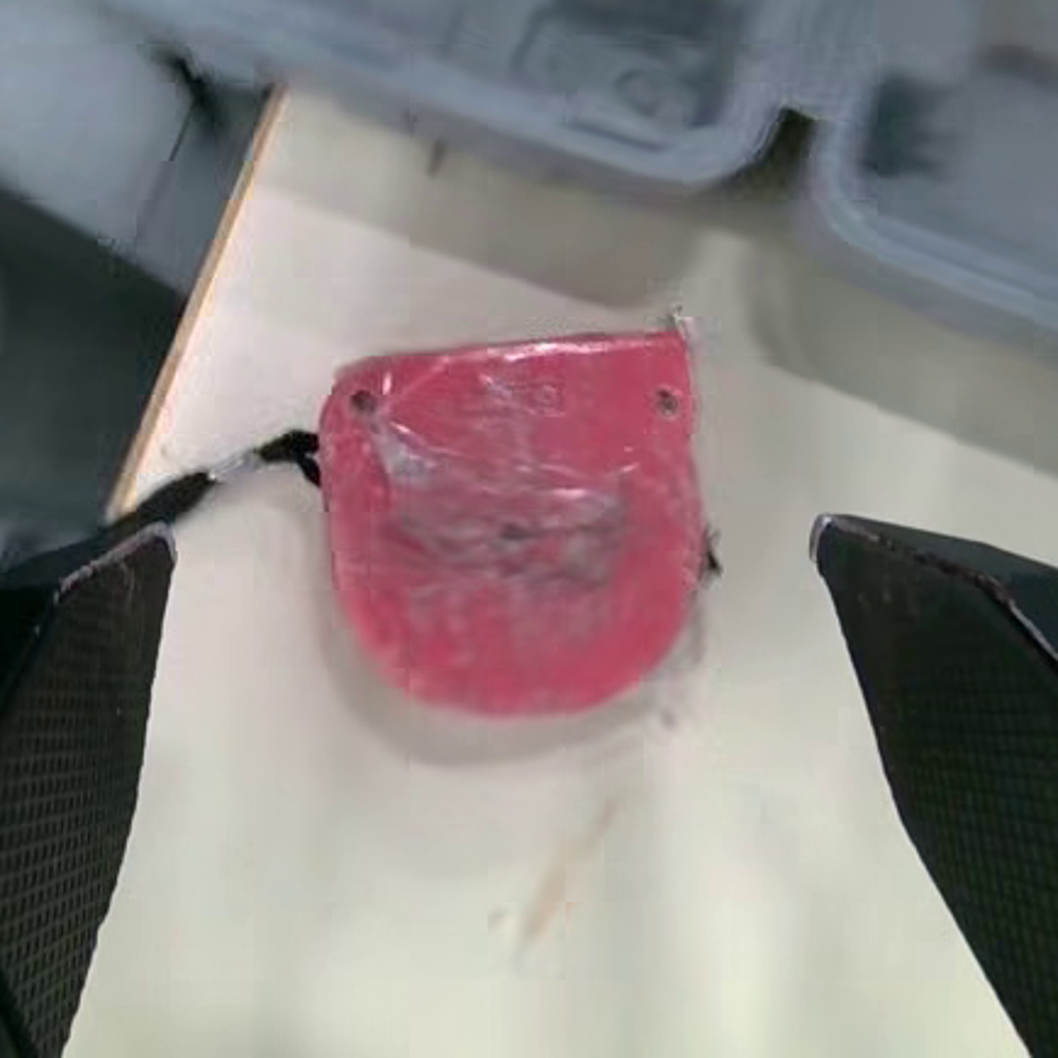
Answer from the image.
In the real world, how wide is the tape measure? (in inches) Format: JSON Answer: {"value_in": 2.2}
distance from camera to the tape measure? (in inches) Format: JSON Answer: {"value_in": 5.6}
